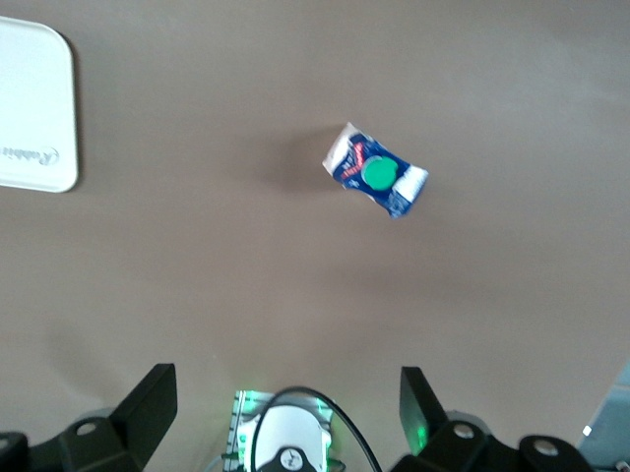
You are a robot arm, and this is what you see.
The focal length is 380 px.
[request] Which lies at the greater depth: the milk at (376, 176) or the spot at (41, 236)?
[reply] the spot at (41, 236)
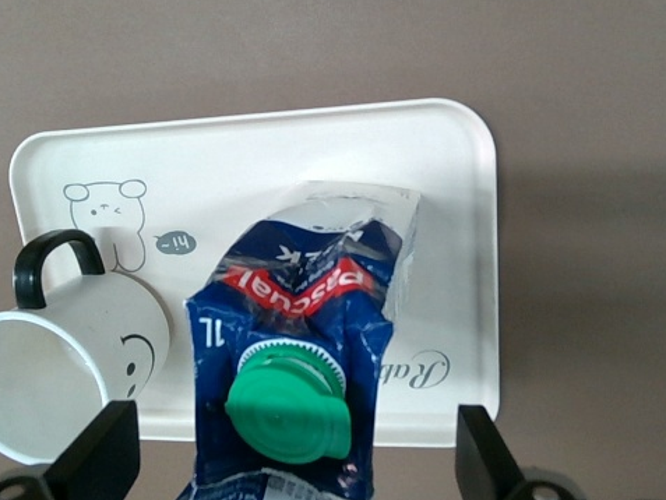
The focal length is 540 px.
[request] Which lies at the greater depth: the spot at (584, 190) or the milk at (300, 302)?
[reply] the spot at (584, 190)
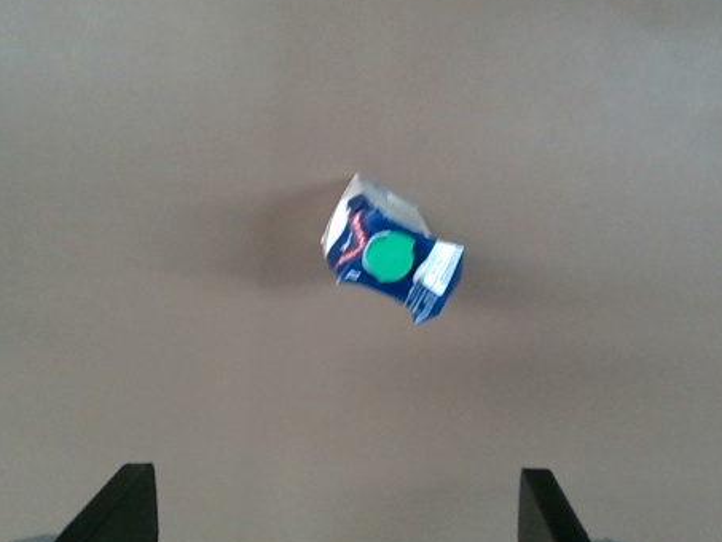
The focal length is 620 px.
[request] Which lies at the greater depth: the spot at (475, 251) or the blue milk carton at (389, 259)?
[reply] the spot at (475, 251)
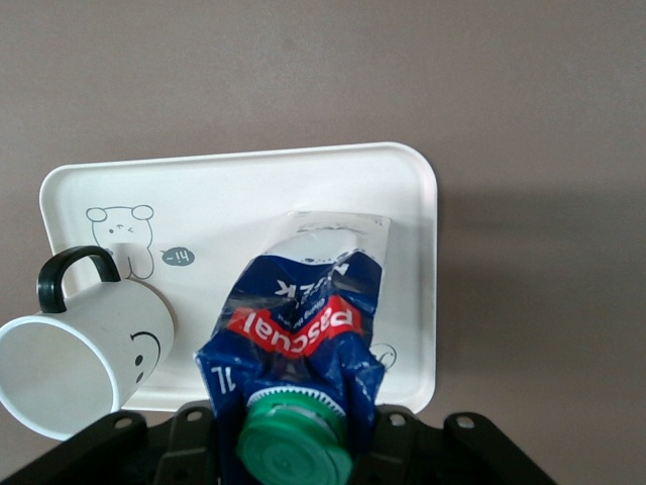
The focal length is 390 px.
[request] Which lies at the greater depth: the milk at (303, 344) or the spot at (511, 245)?
[reply] the spot at (511, 245)
